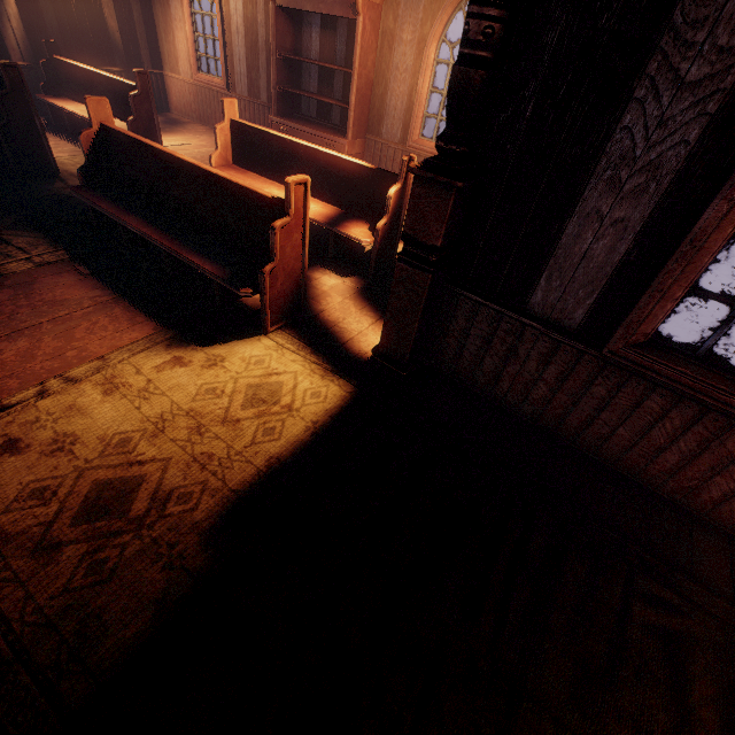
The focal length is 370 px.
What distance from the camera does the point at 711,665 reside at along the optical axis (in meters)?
1.92

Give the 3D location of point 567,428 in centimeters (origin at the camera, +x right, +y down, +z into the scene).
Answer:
(159, 49, 292)

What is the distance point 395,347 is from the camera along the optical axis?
303 centimetres

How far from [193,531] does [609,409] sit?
2841mm

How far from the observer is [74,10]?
24.7 feet

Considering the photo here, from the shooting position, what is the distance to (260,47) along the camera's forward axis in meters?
7.37

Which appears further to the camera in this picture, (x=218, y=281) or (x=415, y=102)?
(x=415, y=102)

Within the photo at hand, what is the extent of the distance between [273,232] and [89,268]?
2350 mm

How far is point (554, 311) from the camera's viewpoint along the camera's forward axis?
102 inches

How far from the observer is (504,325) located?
111 inches

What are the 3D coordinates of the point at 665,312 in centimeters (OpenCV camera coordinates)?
(176, -32, 217)

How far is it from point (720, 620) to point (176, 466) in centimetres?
332

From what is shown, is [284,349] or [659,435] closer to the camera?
[659,435]

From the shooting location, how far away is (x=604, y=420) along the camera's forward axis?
2.71 metres

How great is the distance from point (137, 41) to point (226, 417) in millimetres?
10814

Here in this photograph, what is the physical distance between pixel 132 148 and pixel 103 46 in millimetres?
7261

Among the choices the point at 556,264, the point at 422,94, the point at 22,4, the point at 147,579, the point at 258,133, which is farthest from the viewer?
the point at 22,4

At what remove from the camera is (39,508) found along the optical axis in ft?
6.60

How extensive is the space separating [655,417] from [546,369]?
74 centimetres

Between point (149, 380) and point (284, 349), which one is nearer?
point (149, 380)

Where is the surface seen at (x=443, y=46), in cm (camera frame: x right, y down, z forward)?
(1103, -4635, 5306)

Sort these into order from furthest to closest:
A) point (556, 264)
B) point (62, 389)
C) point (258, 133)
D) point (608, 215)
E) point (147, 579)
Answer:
1. point (258, 133)
2. point (62, 389)
3. point (556, 264)
4. point (608, 215)
5. point (147, 579)

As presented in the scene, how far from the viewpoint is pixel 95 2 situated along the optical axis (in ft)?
25.3
